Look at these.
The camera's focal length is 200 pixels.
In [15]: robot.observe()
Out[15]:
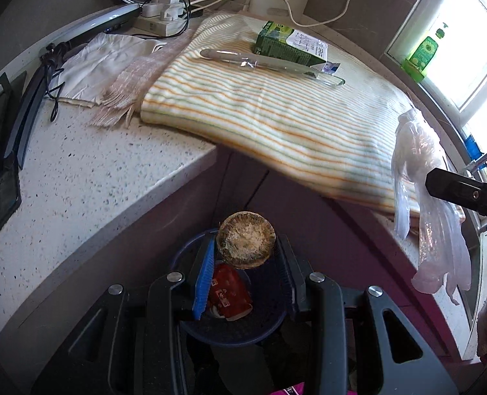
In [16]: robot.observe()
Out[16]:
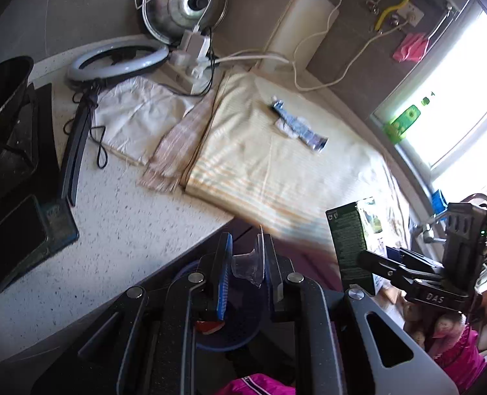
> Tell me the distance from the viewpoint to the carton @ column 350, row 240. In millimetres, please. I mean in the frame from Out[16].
about 183 millimetres
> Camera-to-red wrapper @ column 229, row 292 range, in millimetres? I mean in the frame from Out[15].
about 501 millimetres
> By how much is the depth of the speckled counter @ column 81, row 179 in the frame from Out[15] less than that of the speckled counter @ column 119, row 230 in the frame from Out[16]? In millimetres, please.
79 millimetres
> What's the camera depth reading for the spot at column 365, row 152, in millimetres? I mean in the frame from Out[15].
about 197 millimetres
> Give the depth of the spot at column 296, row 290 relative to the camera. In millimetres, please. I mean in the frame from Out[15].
about 71 millimetres
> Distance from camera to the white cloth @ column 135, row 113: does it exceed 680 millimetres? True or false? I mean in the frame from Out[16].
false
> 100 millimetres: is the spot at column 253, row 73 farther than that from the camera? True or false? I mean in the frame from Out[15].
true
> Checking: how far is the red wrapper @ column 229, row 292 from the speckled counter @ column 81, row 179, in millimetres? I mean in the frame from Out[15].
about 472 millimetres
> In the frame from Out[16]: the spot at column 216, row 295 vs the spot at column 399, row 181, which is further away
the spot at column 399, row 181
